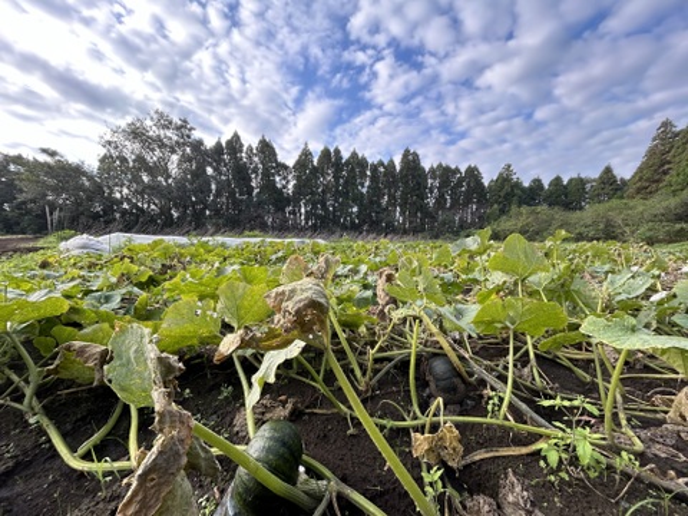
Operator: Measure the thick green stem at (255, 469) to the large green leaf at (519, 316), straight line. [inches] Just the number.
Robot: 26.1
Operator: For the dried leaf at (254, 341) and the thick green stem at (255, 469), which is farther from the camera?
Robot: dried leaf
